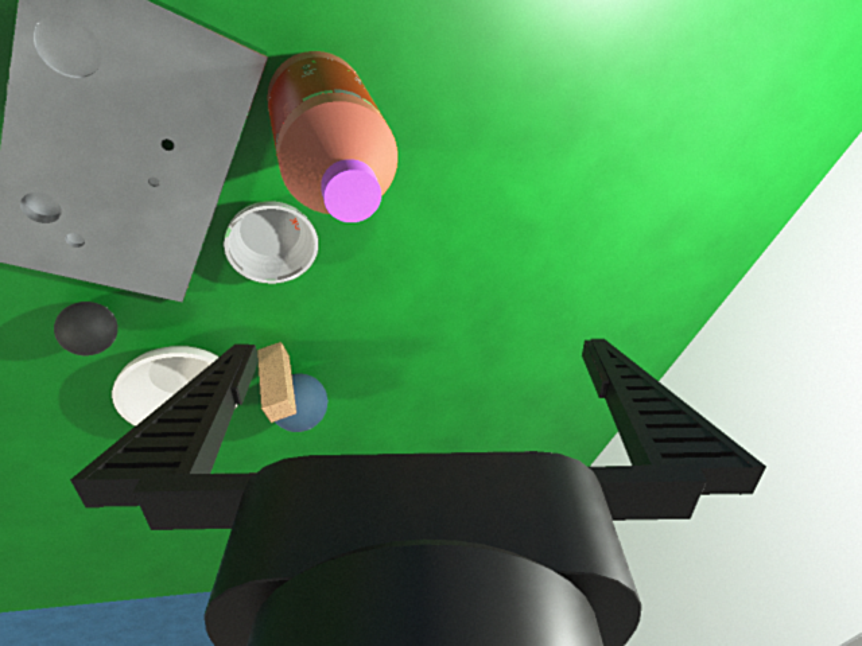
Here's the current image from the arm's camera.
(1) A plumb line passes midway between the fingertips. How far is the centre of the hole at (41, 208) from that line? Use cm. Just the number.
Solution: 20
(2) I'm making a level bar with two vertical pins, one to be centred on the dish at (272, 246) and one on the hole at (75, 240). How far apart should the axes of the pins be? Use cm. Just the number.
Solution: 13
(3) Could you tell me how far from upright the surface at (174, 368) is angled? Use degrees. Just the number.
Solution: 90
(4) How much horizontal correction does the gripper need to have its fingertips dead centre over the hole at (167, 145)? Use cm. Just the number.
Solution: 11
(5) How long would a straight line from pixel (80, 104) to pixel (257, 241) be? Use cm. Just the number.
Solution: 15
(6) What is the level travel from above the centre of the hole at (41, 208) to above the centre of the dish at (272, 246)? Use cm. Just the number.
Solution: 15
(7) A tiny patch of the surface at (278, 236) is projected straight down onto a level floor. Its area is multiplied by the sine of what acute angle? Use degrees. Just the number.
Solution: 90
